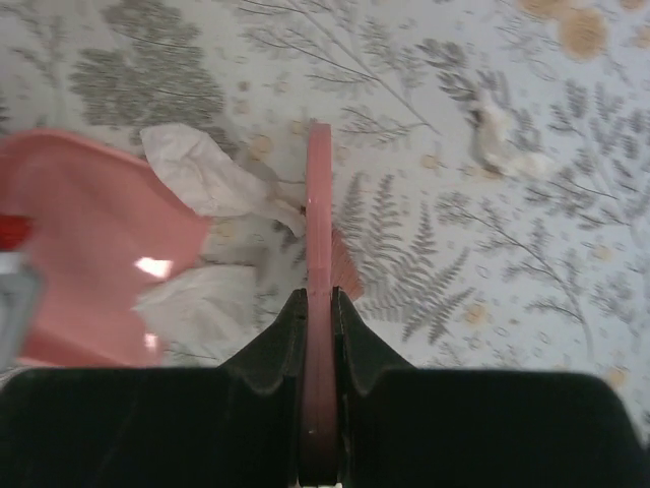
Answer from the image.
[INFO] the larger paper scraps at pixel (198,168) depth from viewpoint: 245 mm
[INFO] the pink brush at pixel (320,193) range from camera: 125 mm
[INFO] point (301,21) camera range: 245 mm
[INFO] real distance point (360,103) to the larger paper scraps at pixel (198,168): 109 mm
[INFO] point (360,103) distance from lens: 253 mm
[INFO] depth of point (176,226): 258 mm
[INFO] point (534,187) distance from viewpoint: 263 mm
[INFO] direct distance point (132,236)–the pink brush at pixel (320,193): 182 mm
